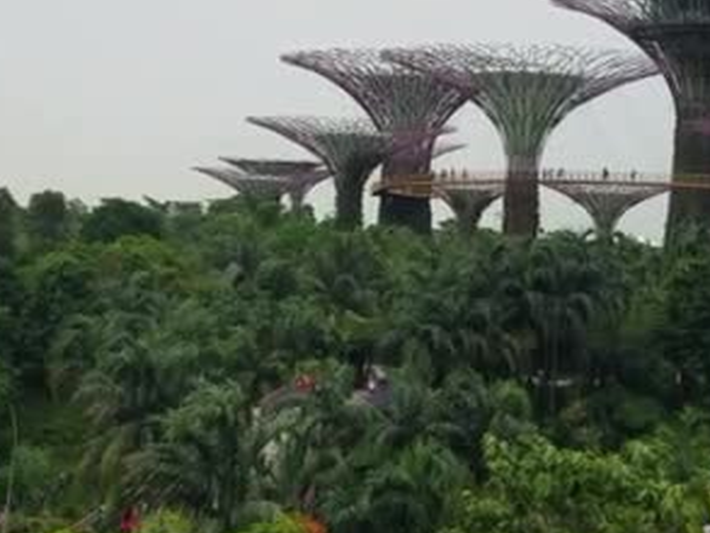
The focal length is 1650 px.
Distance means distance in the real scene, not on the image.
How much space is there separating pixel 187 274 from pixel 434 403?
1506 cm

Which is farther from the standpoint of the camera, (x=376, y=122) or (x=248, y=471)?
(x=376, y=122)

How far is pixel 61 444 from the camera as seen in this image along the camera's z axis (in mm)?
31485

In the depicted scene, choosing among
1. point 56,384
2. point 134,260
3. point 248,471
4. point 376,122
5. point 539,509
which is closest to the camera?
point 539,509

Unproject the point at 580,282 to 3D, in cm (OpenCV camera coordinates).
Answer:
(425, 30, 3101)

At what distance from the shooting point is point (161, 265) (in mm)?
38720

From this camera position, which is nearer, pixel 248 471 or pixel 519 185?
pixel 248 471

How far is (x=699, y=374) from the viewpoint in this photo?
107 ft

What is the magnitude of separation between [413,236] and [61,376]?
55.7ft

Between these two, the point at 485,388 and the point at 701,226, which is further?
the point at 701,226

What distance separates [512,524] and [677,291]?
21.0 metres

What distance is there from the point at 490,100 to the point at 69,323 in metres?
20.2

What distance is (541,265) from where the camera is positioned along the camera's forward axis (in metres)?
30.9

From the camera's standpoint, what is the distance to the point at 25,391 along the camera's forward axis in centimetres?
3376

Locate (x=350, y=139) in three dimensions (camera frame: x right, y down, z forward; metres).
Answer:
(-0.17, -4.66, 60.61)

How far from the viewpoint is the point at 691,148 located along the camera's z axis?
154ft

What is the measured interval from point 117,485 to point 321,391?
130 inches

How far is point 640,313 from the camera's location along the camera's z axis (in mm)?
33168

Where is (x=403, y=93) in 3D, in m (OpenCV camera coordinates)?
(1.61, -5.74, 54.72)

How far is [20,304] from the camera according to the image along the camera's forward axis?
1371 inches

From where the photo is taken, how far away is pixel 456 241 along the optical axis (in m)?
38.5

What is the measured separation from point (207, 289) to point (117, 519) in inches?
575

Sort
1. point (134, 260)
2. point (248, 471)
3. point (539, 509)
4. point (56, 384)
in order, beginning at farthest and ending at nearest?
point (134, 260) → point (56, 384) → point (248, 471) → point (539, 509)
